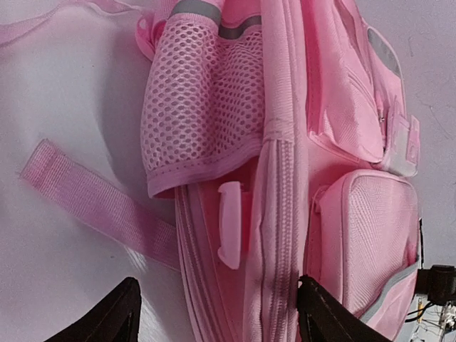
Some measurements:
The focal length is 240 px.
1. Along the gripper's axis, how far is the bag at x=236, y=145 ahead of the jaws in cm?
2.8 centimeters
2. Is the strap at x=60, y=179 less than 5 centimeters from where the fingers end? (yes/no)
no
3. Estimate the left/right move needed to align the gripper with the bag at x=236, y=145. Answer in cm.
right: 0.5 centimeters
